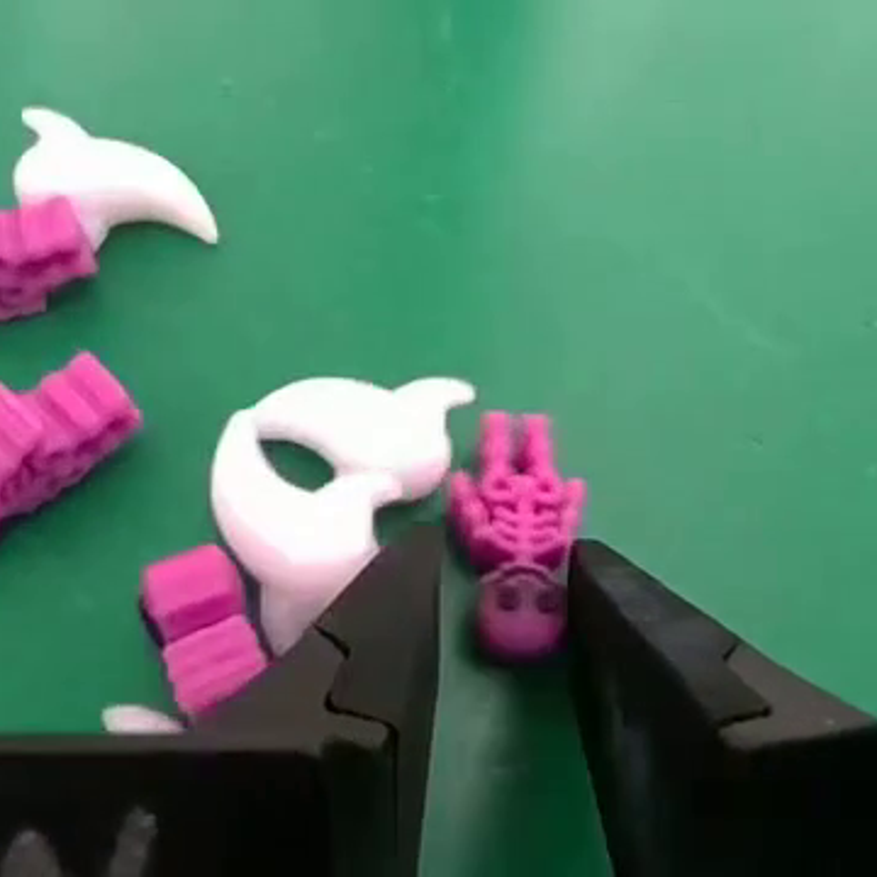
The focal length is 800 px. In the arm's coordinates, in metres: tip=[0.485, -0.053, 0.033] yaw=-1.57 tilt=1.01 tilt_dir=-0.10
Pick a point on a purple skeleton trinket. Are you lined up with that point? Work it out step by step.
Purple skeleton trinket: pixel (515, 559)
Spot straight below the gripper: (496, 574)
Offset right in the picture ≈ 0.001 m
Offset up in the picture ≈ -0.001 m
Picture right, in the arm's axes = (cos(yaw), sin(yaw)) = (cos(-1.57), sin(-1.57)) = (0.001, -1.000)
Picture up, in the arm's axes = (-sin(yaw), cos(yaw)) = (1.000, 0.001)
Move = offset right × picture right + offset up × picture up = 0.001 × (0.001, -1.000) + (-0.001) × (1.000, 0.001) = (-0.001, -0.001) m
New position = tip + move = (0.485, -0.053) + (-0.001, -0.001) = (0.484, -0.054) m
Length of the move = √((-0.001)² + (-0.001)²) = 0.001 m
Lined up (within 0.02 m)? 0.001 < 0.02, so yes
